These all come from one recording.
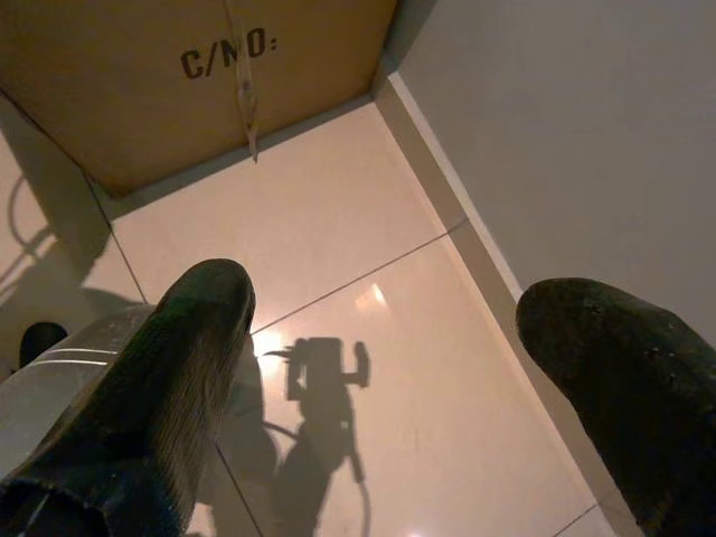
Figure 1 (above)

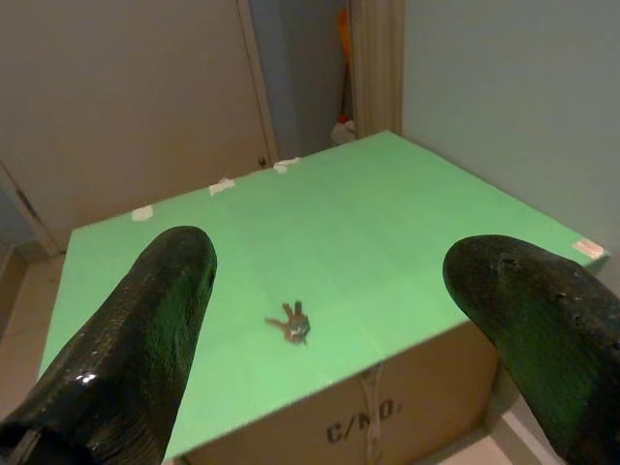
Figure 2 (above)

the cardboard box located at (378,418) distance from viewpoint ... 21.4 inches
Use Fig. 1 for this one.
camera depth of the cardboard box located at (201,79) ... 21.5 inches
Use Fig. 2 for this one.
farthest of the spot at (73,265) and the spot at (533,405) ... the spot at (73,265)
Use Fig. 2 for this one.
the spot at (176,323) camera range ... 2.9 inches
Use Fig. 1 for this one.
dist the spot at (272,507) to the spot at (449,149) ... 23.8 inches
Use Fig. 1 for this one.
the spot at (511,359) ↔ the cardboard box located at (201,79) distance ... 25.1 inches
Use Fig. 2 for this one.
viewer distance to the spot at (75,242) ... 26.1 inches
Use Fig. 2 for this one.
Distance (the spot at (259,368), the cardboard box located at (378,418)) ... 9.5 inches
